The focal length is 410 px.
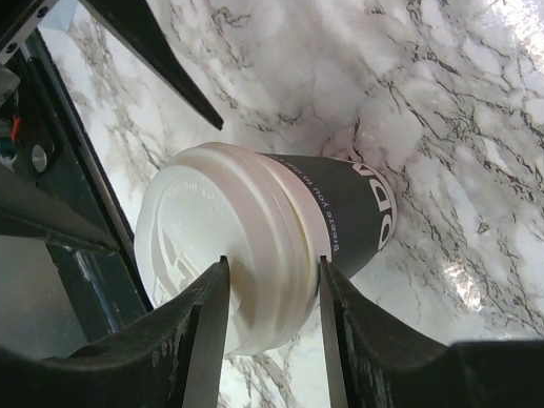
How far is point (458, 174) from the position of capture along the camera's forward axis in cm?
21.7

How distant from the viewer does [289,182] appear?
0.15m

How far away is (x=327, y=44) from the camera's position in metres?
0.25

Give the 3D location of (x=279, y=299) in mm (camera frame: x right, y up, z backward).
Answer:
(3, -33, -143)

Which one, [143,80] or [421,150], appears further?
[143,80]

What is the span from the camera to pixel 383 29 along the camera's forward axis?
23.1 cm

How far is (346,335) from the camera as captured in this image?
0.279 feet

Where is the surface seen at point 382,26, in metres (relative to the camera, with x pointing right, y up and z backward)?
(0.062, 0.099, -0.231)

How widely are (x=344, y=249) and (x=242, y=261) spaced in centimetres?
4.8

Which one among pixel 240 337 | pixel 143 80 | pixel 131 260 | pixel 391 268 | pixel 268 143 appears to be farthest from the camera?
pixel 131 260

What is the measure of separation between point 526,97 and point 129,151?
0.32 meters

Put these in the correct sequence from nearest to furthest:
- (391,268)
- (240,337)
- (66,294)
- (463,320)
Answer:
(240,337) → (463,320) → (391,268) → (66,294)

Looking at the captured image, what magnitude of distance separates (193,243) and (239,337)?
40 mm

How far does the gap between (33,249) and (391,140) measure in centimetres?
47.6

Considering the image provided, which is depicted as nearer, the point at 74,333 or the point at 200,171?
the point at 200,171

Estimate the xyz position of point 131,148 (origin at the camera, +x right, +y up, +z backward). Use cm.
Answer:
(-12.7, 5.0, -38.2)

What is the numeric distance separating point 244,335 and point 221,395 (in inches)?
9.54

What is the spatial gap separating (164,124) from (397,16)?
0.670 feet

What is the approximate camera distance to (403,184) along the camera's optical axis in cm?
23.6

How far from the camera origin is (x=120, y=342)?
80mm

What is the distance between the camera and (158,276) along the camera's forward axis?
0.593 ft

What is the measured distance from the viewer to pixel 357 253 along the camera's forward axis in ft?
0.60
